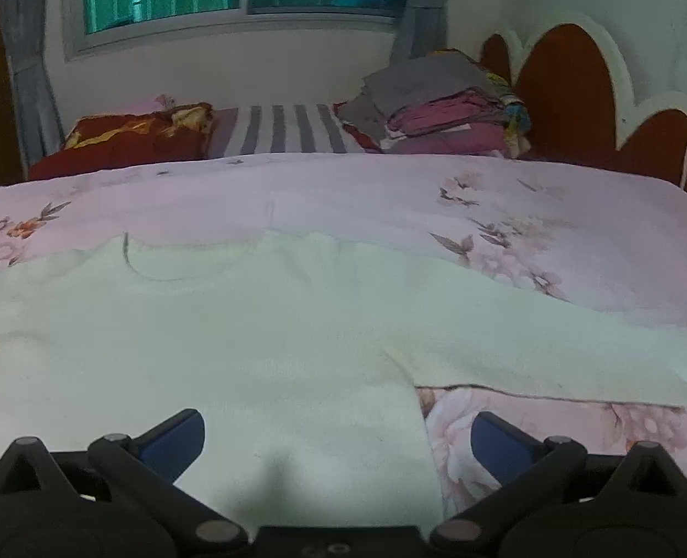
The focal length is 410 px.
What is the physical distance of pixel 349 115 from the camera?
5.296ft

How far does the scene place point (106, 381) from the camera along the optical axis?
0.816 ft

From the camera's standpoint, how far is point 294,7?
1576 millimetres

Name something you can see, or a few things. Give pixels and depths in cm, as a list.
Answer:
- white sweater (218, 329): 29.8 cm
- bed (514, 202): 51.1 cm

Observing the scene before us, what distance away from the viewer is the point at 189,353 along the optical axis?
0.276m

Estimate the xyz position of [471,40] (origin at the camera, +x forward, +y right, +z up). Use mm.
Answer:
(1677, 612, 1167)

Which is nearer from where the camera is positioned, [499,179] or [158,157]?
[499,179]

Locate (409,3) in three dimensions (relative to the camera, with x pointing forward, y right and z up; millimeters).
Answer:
(1528, 296, 1256)

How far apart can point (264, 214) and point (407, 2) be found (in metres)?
1.680

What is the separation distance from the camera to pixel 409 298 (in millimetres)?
342

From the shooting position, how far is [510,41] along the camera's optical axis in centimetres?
144.9

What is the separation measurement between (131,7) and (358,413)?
2.056 meters

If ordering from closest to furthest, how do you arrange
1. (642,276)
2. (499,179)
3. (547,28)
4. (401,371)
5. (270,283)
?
(401,371) < (270,283) < (642,276) < (499,179) < (547,28)

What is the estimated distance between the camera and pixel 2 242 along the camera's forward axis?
0.374 meters

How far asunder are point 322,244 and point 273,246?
4.7cm

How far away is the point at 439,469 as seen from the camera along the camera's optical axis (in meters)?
0.221

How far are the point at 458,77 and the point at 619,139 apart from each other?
62.9cm

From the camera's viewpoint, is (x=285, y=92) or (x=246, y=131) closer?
(x=246, y=131)
